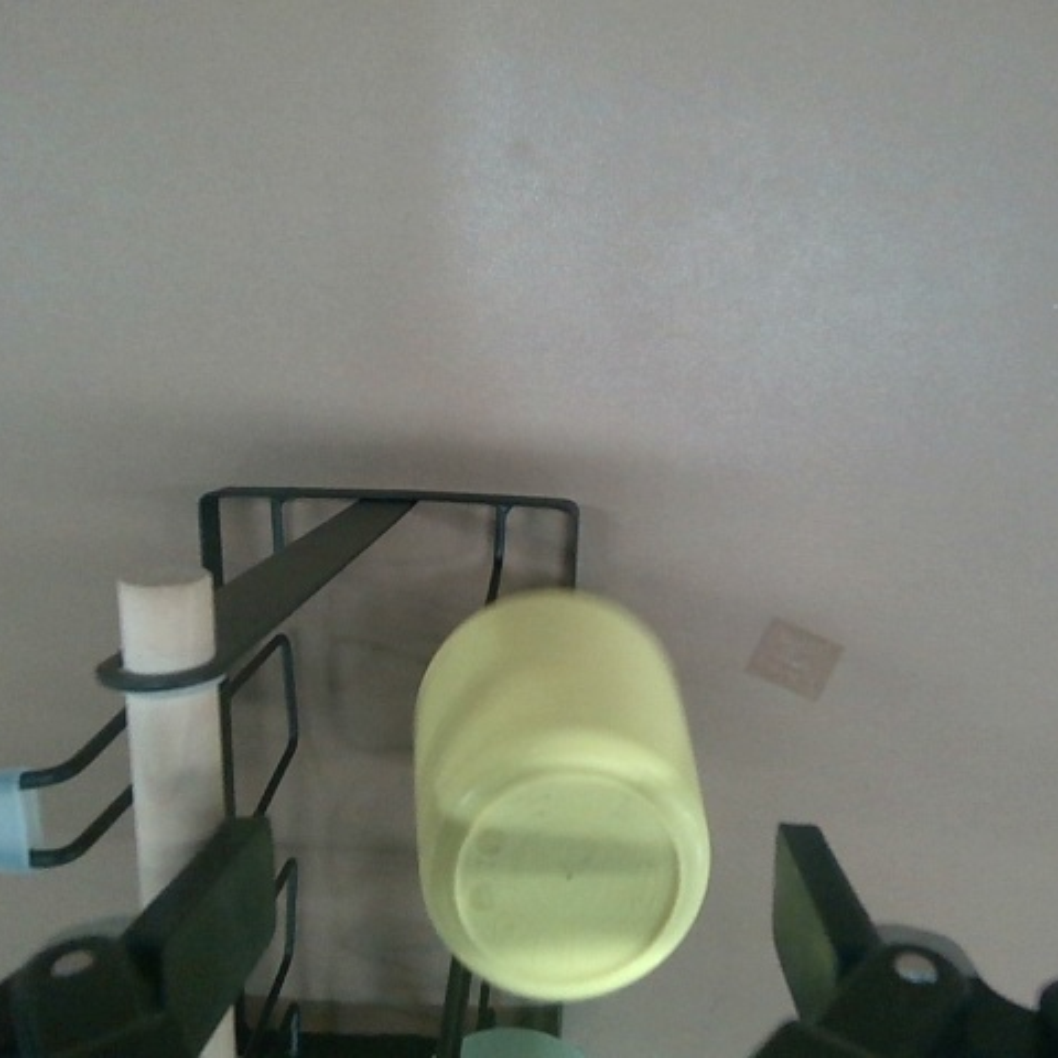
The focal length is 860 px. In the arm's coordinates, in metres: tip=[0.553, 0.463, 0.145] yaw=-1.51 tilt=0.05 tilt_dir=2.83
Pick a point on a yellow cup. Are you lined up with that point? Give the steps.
Yellow cup: at (563, 821)
Going straight down, the gripper lands at: (533, 842)
Gap right in the picture ≈ 0.006 m
Gap up in the picture ≈ 0.008 m
Picture right, in the arm's axes = (cos(yaw), sin(yaw)) = (cos(-1.51), sin(-1.51)) = (0.061, -0.998)
Picture up, in the arm's axes = (-sin(yaw), cos(yaw)) = (0.998, 0.061)
Move = gap right × picture right + gap up × picture up = 0.006 × (0.061, -0.998) + 0.008 × (0.998, 0.061) = (0.008, -0.006) m
Target = tip + move = (0.553, 0.463) + (0.008, -0.006) = (0.561, 0.457) m
Length of the move = √(0.008² + (-0.006)²) = 0.010 m
Lined up (within 0.02 m)? 0.010 < 0.02, so yes
